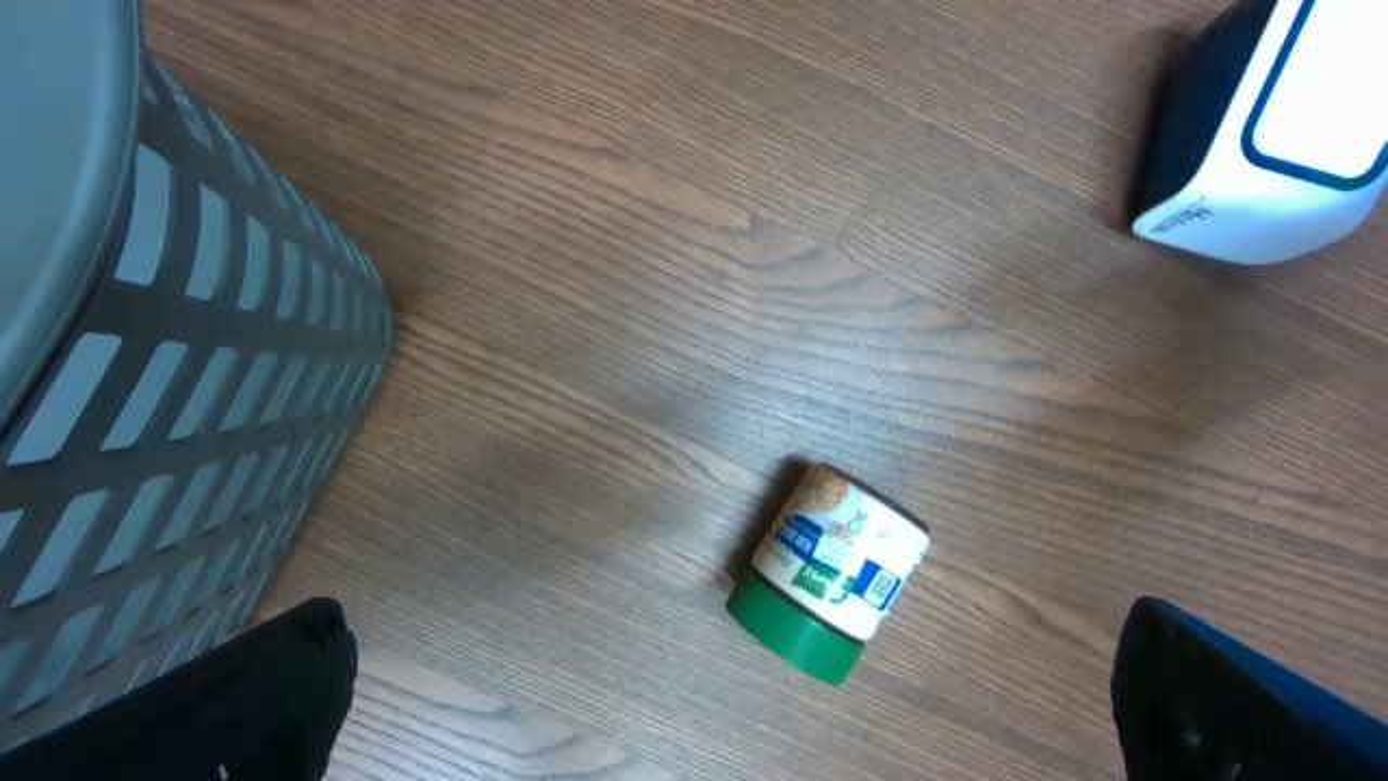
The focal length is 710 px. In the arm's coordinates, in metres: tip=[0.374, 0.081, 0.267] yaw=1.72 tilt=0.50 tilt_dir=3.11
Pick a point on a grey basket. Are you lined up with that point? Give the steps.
Grey basket: at (196, 324)
Spot straight below the gripper: (644, 473)
Offset right in the image ≈ -0.104 m
Offset up in the image ≈ 0.049 m
Image right, in the arm's axes = (cos(yaw), sin(yaw)) = (cos(1.72), sin(1.72)) = (-0.149, 0.989)
Image up, in the arm's axes = (-sin(yaw), cos(yaw)) = (-0.989, -0.149)
Move = offset right × image right + offset up × image up = -0.104 × (-0.149, 0.989) + 0.049 × (-0.989, -0.149) = (-0.033, -0.110) m
Goal = tip + move = (0.374, 0.081) + (-0.033, -0.110) = (0.341, -0.029) m
Length of the move = √((-0.033)² + (-0.110)²) = 0.115 m
Lined up (within 0.02 m)? 0.115 ≥ 0.02, so no
